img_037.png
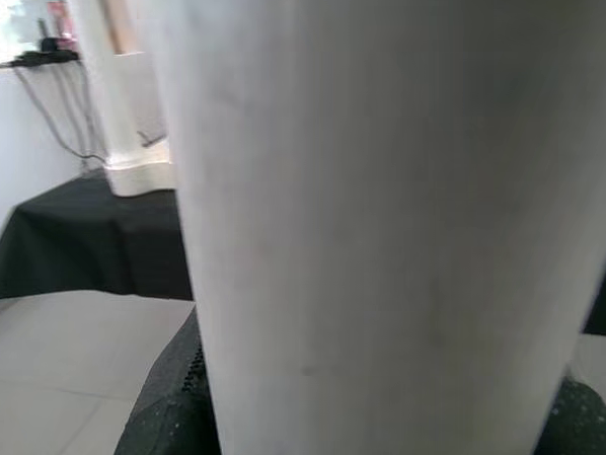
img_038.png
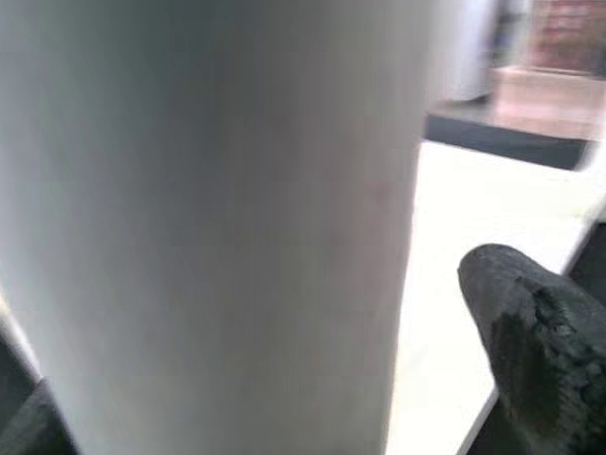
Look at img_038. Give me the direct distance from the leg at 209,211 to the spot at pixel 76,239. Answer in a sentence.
The real-world distance between the leg at 209,211 and the spot at pixel 76,239 is approximately 0.029 meters.
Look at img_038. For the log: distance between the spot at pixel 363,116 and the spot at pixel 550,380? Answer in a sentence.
The segment joining the spot at pixel 363,116 and the spot at pixel 550,380 has a length of 0.047 meters.
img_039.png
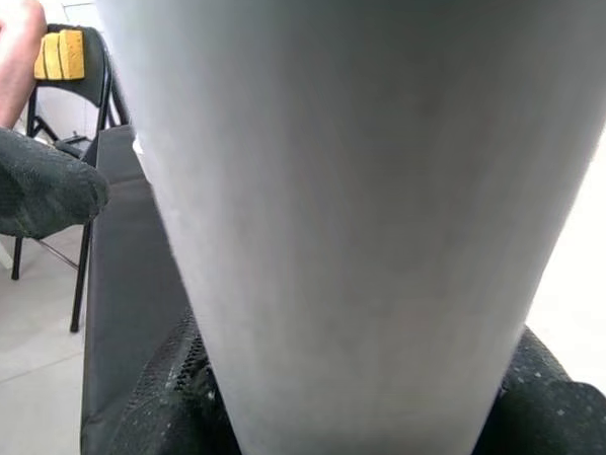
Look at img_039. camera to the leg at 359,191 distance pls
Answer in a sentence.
The leg at 359,191 sits 0.043 meters from the camera.
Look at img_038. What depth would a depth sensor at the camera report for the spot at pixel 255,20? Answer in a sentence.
The spot at pixel 255,20 is at a depth of 0.043 meters.
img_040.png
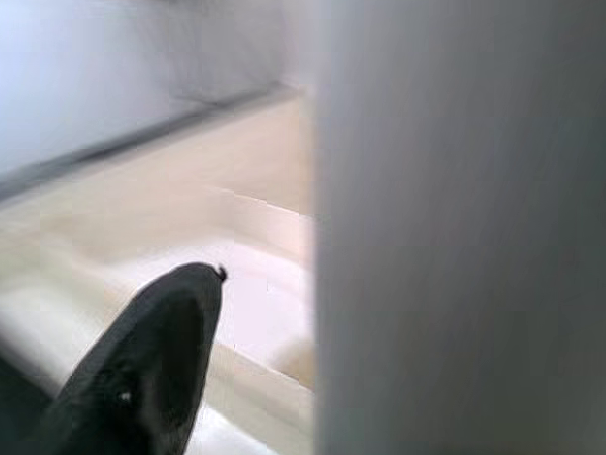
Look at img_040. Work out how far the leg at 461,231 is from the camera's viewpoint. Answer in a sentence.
By my estimate, the leg at 461,231 is 0.069 meters from the camera.
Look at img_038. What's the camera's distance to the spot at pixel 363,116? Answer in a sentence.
Relative to the camera, the spot at pixel 363,116 sits at a depth of 0.053 meters.
